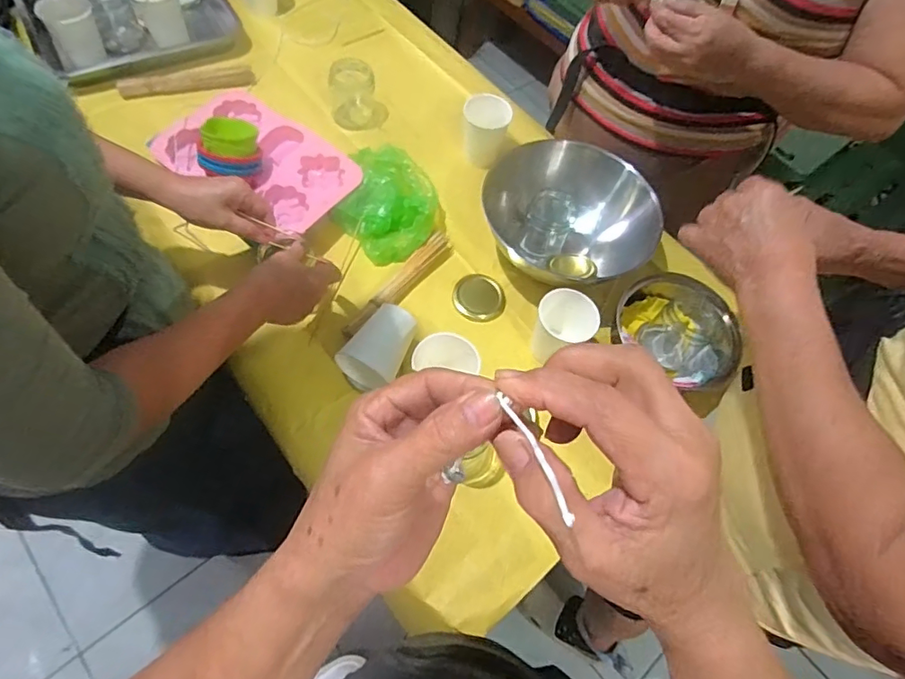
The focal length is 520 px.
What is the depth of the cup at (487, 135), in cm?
77.1
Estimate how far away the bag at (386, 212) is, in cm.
72.8
